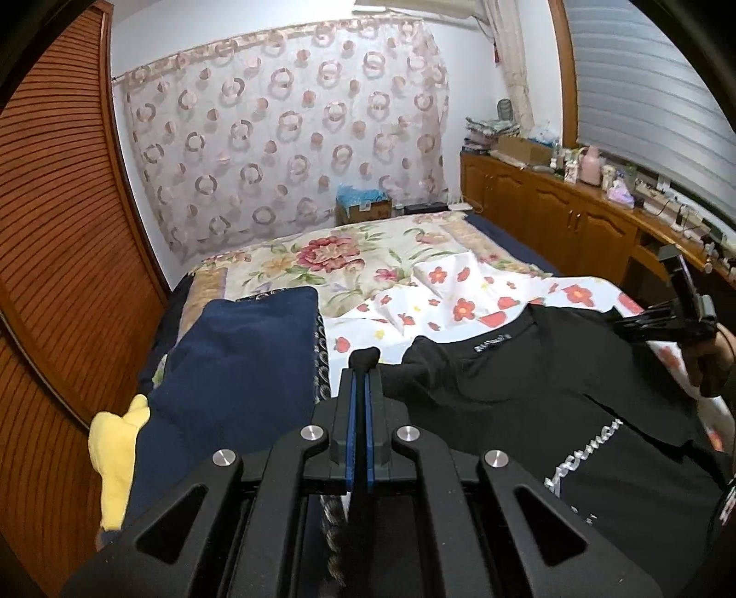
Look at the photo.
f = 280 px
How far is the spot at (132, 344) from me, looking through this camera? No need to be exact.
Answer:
70 centimetres.
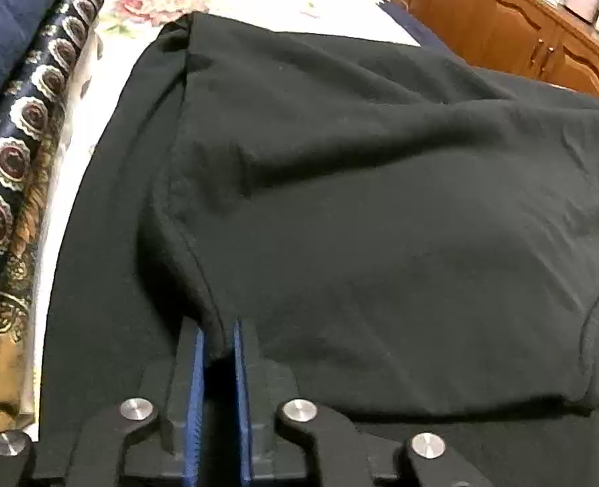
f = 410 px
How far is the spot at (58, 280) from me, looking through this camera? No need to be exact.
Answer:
12 centimetres.
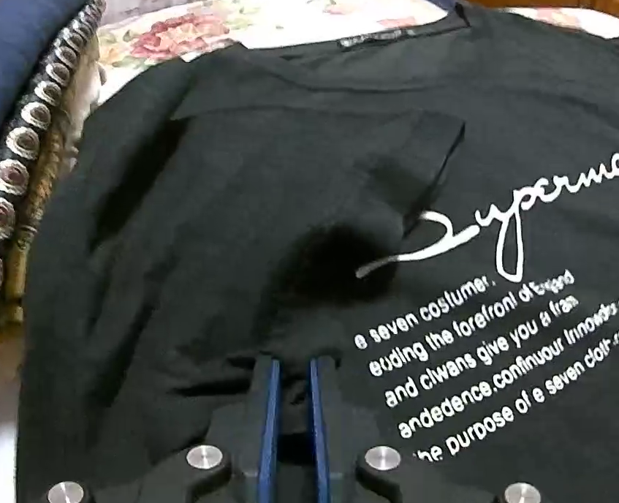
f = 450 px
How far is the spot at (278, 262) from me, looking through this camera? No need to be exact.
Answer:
15 centimetres.
